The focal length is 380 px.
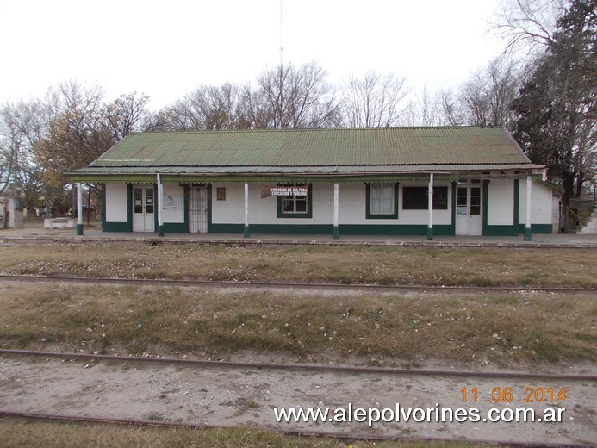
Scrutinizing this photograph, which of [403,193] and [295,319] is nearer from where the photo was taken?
[295,319]

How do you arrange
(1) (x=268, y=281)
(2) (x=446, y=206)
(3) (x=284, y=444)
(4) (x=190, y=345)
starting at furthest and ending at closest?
(2) (x=446, y=206) → (1) (x=268, y=281) → (4) (x=190, y=345) → (3) (x=284, y=444)

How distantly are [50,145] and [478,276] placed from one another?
100 ft

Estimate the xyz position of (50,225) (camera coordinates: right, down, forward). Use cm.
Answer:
(-1542, 8, 2380)

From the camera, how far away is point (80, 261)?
1130 centimetres

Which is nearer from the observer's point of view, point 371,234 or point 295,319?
point 295,319

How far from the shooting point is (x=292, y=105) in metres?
40.9

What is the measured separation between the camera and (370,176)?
50.9 feet

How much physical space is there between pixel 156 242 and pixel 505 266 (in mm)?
12150

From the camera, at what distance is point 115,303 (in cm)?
718

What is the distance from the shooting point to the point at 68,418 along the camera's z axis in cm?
377

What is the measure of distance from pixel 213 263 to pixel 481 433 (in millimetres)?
8517

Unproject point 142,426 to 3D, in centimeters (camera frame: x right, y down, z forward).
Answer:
(-149, 193, 365)

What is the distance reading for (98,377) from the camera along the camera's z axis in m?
4.80

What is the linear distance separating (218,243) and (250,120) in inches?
1113

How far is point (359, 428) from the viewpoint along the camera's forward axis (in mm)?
3586

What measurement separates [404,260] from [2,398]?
370 inches

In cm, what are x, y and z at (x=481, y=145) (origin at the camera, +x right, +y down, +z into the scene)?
(883, -381, 1850)

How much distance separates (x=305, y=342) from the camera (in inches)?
224

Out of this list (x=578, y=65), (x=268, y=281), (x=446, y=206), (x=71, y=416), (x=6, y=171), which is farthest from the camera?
(x=6, y=171)

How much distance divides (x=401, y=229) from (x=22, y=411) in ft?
50.0

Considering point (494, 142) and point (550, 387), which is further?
point (494, 142)

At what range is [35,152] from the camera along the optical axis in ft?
97.4
